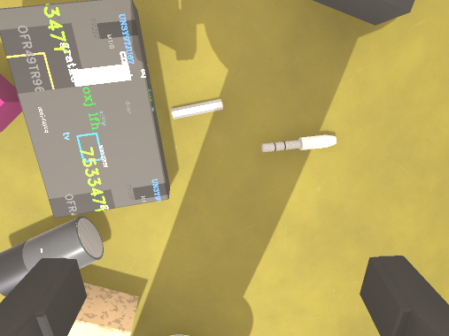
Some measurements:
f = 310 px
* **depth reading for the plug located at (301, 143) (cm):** 23.2
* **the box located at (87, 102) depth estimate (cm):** 18.4
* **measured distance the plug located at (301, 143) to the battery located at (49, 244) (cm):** 18.6
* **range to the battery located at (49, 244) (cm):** 20.0
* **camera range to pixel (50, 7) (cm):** 17.1
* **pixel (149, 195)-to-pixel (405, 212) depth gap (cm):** 6.5
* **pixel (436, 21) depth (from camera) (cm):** 23.4
